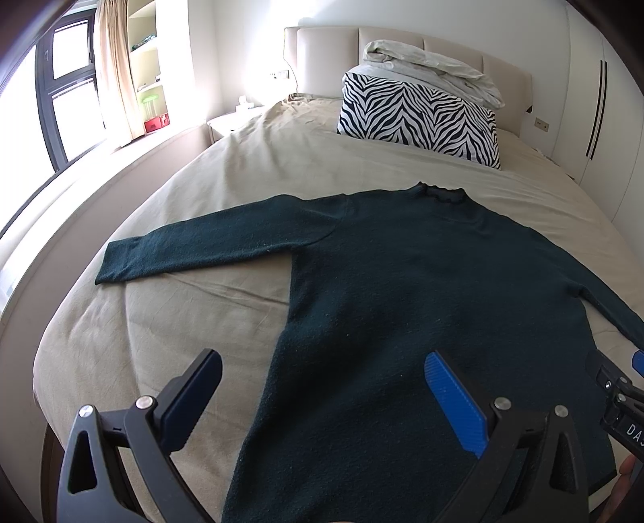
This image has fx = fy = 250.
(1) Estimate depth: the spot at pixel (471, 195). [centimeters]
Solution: 44.9
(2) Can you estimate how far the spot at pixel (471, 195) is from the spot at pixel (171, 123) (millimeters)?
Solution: 2163
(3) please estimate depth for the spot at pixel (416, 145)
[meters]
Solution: 0.675
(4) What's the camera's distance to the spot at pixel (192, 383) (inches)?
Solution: 3.0
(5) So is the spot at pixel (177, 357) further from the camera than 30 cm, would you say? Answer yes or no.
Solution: no
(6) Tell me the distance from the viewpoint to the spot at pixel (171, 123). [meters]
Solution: 1.460
